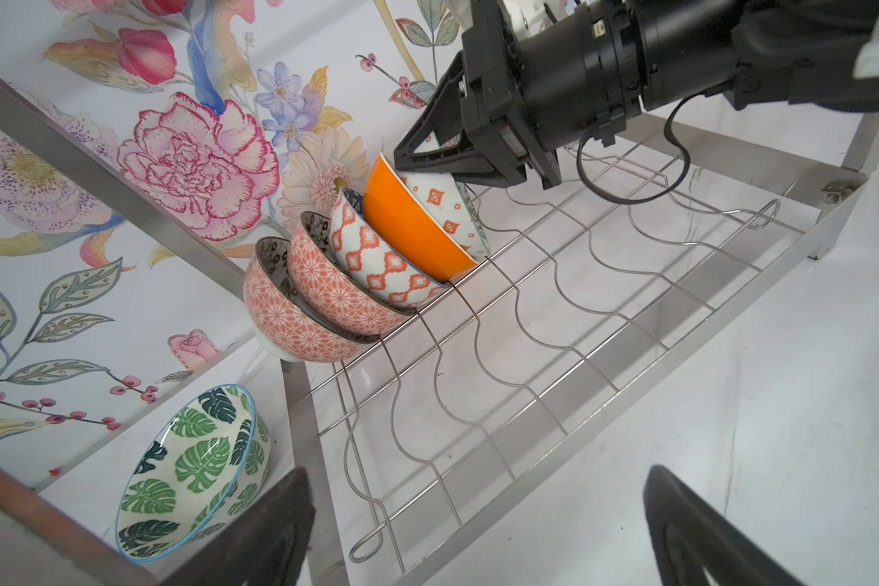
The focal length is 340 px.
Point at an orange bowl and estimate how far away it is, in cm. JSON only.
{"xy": [394, 213], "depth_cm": 23.5}
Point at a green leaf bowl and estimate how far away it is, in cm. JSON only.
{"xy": [199, 473], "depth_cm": 31.1}
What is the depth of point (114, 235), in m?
0.357
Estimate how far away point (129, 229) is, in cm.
36.0
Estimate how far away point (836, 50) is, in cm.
10.6
